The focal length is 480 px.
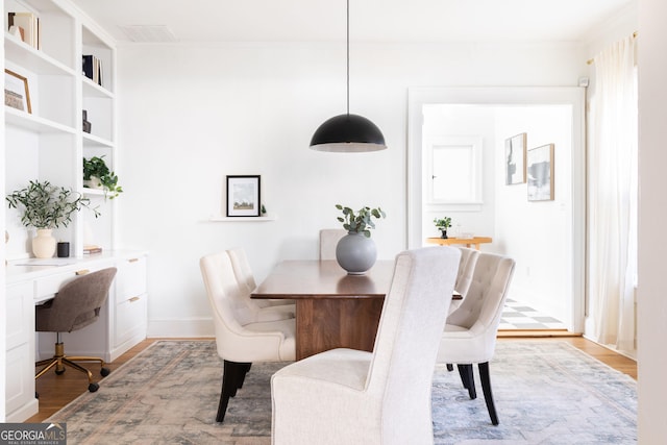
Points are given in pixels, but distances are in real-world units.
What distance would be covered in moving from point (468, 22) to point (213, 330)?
349cm

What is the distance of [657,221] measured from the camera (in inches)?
49.6

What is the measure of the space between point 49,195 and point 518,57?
4.15 meters

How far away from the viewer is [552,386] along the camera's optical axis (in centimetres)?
305

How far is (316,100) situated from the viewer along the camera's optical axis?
4426 mm

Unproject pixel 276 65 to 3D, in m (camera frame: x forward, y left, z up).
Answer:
(4.43, 0.52, 1.45)

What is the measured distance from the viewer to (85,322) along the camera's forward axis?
304 centimetres

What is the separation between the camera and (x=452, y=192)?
688cm

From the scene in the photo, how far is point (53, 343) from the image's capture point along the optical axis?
3.71m

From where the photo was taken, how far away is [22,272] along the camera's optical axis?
8.78 feet

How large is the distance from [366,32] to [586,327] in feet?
10.9

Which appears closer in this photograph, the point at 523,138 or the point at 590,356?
the point at 590,356

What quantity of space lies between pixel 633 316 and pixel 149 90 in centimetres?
452

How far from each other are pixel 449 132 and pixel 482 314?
4.73 metres

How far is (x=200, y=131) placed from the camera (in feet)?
14.5

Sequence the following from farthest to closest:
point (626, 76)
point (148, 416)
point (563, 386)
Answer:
1. point (626, 76)
2. point (563, 386)
3. point (148, 416)

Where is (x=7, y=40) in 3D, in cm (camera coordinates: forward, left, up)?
(297, 202, 113)

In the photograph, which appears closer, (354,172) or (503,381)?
(503,381)

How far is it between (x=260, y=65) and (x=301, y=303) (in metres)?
2.86

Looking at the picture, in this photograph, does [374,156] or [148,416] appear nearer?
[148,416]

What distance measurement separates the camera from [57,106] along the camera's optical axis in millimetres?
3625

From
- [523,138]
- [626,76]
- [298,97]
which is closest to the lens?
[626,76]

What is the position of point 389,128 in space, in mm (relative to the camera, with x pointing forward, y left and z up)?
(4453, -518, 871)
